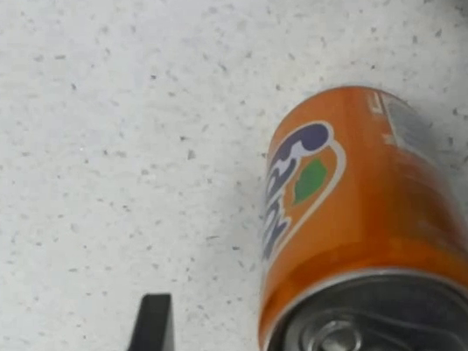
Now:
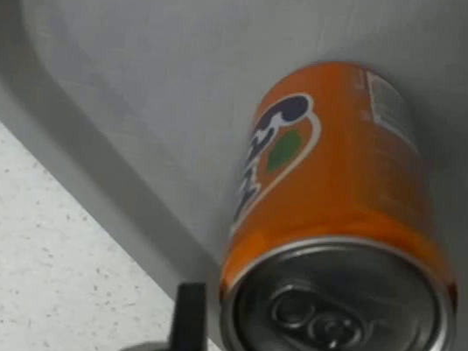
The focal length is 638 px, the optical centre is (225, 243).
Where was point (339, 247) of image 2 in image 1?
moved
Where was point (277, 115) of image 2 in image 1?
moved
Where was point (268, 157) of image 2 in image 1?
moved
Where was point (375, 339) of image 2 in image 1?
moved
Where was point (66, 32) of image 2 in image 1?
out of view
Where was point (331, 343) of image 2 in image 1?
moved
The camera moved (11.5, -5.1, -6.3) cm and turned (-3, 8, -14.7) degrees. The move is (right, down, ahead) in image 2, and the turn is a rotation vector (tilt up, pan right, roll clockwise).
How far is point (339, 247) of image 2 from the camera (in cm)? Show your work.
In image 1: it moved, so can't triangulate
Depth ~ 13.8 cm
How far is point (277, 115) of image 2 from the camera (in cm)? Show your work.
In image 1: it moved, so can't triangulate
Depth ~ 19.2 cm
